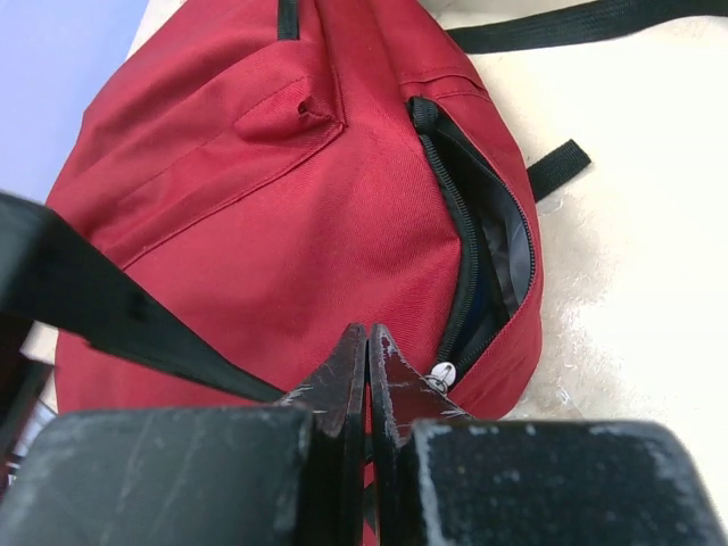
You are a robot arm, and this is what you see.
How far is point (350, 106) located from point (353, 509)? Answer in centimeters.
=> 19.8cm
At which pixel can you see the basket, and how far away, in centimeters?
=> This photo doesn't show any basket.
How far is point (412, 315) from the zip at pixel (458, 233)? Answer in centimeters.
=> 4.2cm
Point (480, 121) is how far from the camera? Answer in centimeters.
=> 23.5cm
